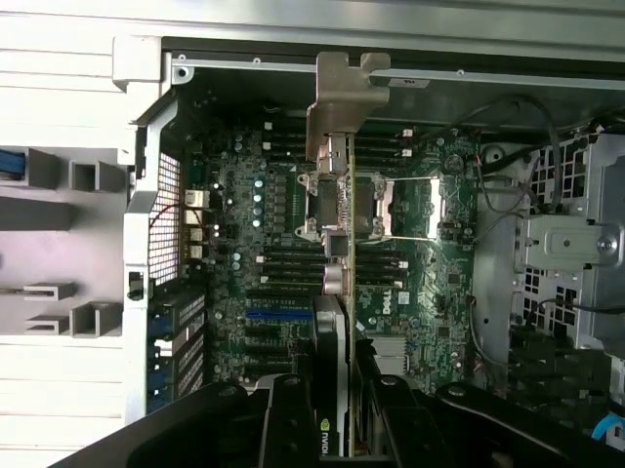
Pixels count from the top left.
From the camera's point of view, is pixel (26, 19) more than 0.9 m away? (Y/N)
N
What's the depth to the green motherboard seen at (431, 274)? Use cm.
About 41.3 cm
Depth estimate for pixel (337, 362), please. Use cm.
About 13.8 cm
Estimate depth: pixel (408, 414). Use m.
About 0.088 m
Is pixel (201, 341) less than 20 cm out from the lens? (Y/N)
N
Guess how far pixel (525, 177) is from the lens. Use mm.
About 425 mm
